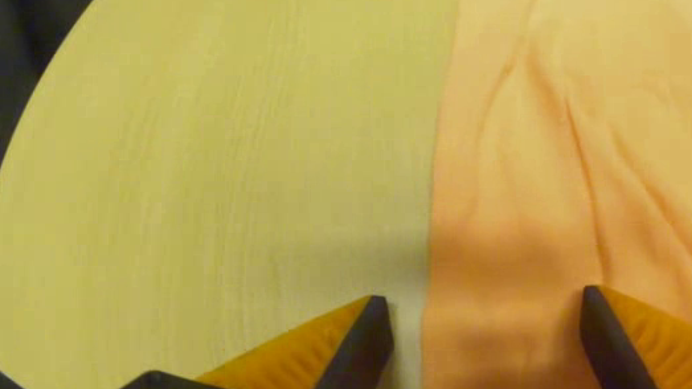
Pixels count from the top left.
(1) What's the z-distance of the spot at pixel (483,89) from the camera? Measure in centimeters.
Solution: 19.1 centimeters.
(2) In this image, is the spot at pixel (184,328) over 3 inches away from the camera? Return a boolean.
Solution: True
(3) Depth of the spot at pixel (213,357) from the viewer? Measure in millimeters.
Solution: 174 millimeters.
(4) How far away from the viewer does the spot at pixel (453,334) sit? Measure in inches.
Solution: 5.9 inches.
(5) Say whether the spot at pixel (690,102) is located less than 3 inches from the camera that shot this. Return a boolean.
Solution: False
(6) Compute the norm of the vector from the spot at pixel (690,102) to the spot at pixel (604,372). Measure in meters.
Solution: 0.155 meters.
